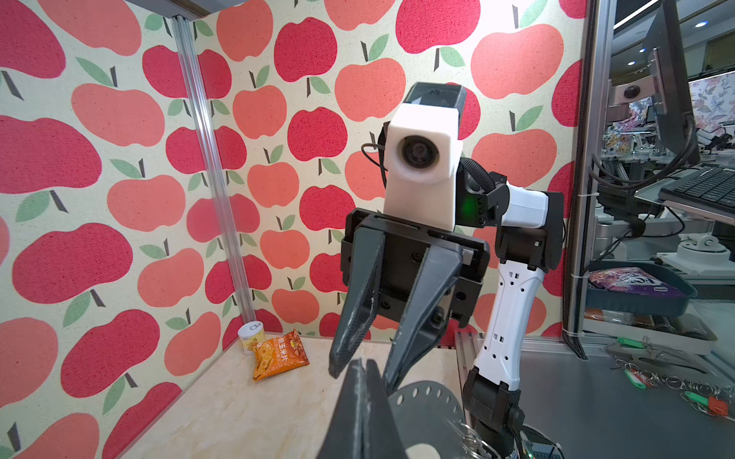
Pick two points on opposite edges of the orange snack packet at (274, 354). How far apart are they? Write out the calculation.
Physical span ≈ 9.9 cm
Edges: (269, 339), (281, 372)
Apparent span = √((281 - 269)² + (372 - 339)²) = 35 px
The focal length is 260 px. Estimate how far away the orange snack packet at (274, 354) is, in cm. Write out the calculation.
Distance from the camera = focal length · physical span / apparent span = 260 · 9.9 / 35 = 73.5 cm
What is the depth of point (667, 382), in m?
0.552
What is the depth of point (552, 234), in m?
0.442
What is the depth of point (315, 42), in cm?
68.2
